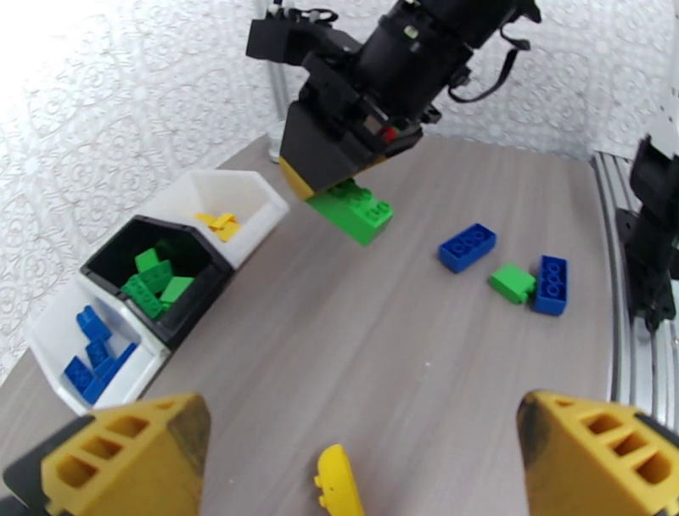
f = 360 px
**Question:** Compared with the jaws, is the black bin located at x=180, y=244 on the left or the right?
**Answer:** Left.

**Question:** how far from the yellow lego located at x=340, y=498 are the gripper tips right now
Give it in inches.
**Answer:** Approximately 5.9in.

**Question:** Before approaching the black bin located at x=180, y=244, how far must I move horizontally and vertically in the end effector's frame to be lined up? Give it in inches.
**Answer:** Left 8.3in, down 3.6in.

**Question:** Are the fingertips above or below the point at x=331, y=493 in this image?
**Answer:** Above.

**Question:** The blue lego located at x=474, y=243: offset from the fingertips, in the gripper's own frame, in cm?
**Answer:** Right 12.9cm, down 8.6cm, forward 27.7cm.

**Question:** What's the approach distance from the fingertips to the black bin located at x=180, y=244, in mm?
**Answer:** Approximately 285mm.

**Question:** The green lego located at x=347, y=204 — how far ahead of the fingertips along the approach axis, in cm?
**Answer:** Approximately 16.7cm.

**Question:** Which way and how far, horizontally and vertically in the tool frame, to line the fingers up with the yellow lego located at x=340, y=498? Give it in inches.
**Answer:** Left 0.5in, down 5.7in.

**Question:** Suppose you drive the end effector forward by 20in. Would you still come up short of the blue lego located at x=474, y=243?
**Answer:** No.

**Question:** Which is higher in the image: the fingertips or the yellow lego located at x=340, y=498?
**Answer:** The fingertips.

